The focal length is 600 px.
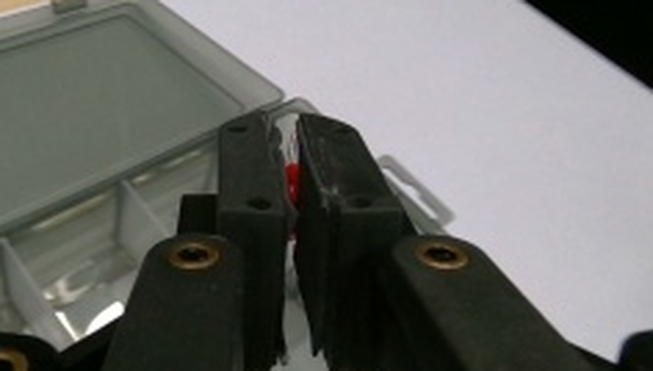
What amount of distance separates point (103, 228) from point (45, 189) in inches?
1.14

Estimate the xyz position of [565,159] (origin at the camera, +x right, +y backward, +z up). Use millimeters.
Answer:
(145, -389, 16)

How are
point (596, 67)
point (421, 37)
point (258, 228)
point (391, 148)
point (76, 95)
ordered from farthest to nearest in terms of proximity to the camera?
1. point (596, 67)
2. point (421, 37)
3. point (391, 148)
4. point (76, 95)
5. point (258, 228)

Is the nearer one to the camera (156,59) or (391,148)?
(156,59)

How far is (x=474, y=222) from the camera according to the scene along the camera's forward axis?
0.326 metres

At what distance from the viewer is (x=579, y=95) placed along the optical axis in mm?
442

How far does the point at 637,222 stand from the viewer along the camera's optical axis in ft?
1.221

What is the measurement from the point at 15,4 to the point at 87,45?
85 millimetres

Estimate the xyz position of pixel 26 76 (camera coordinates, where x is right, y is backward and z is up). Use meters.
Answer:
(-0.148, -0.278, 0.054)

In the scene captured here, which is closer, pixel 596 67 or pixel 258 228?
pixel 258 228

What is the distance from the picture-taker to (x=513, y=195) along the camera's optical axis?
1.151 ft

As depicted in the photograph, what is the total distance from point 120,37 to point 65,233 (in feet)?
0.410

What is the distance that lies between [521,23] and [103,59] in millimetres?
330

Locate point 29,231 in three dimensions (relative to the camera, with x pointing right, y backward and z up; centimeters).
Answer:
(-10.4, -19.9, -1.6)

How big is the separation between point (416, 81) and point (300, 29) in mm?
81

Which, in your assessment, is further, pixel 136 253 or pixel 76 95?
pixel 76 95

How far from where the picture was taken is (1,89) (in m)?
0.268

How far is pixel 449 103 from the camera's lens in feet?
1.264

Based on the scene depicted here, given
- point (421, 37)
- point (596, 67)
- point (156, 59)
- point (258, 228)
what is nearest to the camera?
point (258, 228)

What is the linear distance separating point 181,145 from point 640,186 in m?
0.294

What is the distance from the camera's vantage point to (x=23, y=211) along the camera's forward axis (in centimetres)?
22.3

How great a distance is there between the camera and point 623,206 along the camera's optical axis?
37.8 centimetres

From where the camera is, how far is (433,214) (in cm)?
26.7
